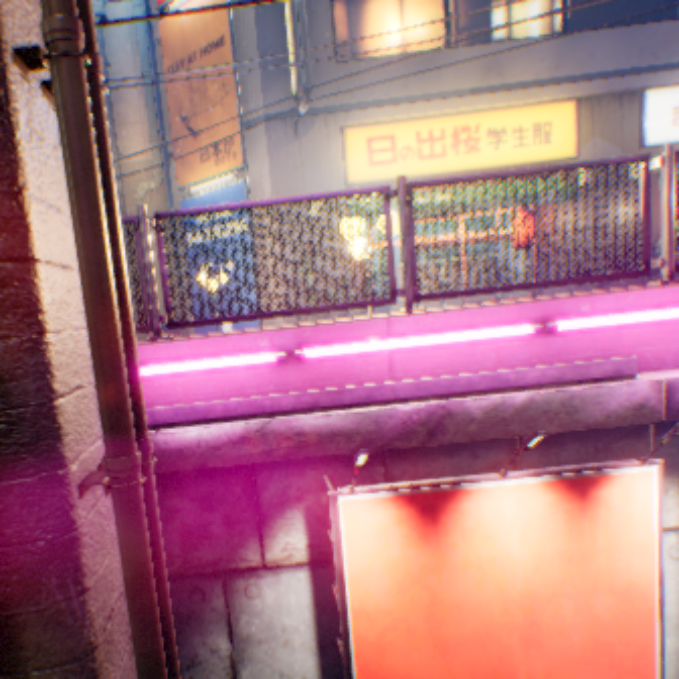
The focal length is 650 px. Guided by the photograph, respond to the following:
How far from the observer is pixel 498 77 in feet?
56.8

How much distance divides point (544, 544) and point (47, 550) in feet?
13.3

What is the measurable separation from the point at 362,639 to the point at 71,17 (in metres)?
5.04

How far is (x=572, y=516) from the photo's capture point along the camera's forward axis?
565cm

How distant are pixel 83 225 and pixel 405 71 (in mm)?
14656

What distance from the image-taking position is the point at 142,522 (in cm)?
388

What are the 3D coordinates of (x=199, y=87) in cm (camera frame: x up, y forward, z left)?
(645, 1739, 379)

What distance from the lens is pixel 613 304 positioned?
263 inches

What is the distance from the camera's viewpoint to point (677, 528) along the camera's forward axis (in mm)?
6525

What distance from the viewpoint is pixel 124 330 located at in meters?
4.30

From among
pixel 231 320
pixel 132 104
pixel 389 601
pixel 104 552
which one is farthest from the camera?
pixel 132 104

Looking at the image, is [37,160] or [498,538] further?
[498,538]

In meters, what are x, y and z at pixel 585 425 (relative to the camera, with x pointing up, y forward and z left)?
(-0.81, 6.13, -2.10)

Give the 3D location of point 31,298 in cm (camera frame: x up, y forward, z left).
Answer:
(23, 346, 174)

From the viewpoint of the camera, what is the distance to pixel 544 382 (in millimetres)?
6101

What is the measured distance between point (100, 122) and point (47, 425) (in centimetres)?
206

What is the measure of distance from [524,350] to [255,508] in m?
2.95

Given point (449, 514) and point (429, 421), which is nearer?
point (449, 514)

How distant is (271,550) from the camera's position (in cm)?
592

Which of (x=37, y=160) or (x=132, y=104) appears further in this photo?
(x=132, y=104)

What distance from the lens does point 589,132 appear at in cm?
1800

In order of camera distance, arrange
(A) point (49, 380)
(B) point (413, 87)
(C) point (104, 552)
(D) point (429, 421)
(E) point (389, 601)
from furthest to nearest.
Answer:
(B) point (413, 87) → (D) point (429, 421) → (E) point (389, 601) → (C) point (104, 552) → (A) point (49, 380)

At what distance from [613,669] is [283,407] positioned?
3.62 meters
